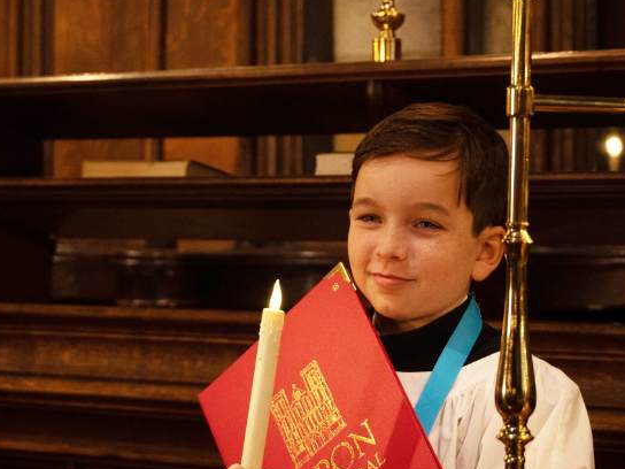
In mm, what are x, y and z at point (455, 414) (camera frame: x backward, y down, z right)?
(-1576, 200, 159)

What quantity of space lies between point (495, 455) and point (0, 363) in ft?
6.55

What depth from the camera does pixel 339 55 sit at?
208 inches

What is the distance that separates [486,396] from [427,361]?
0.28 ft

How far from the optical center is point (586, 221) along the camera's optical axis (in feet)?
9.11

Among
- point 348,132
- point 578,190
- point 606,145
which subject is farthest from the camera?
point 606,145

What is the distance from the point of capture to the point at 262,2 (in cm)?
537

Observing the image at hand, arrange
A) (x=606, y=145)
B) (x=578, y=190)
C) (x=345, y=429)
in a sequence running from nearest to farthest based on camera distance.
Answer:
(x=345, y=429)
(x=578, y=190)
(x=606, y=145)

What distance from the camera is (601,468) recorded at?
2548 millimetres

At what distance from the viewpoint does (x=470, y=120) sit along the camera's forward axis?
1.61m

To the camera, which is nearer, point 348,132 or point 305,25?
point 348,132

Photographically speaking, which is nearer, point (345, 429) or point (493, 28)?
point (345, 429)

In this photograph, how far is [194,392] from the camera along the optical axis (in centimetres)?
300

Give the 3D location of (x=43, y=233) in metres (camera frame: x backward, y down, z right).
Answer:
(-3.50, 0.00, -0.66)

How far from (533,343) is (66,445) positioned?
106cm

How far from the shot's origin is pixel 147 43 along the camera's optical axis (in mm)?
5387

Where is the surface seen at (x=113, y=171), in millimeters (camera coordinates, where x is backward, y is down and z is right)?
(-3262, -144, -458)

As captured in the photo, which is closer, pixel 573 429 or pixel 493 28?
pixel 573 429

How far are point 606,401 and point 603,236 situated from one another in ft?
1.13

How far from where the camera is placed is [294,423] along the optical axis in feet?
5.00

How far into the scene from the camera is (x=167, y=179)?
291 cm

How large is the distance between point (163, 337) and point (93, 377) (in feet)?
0.69

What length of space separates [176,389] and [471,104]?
872mm
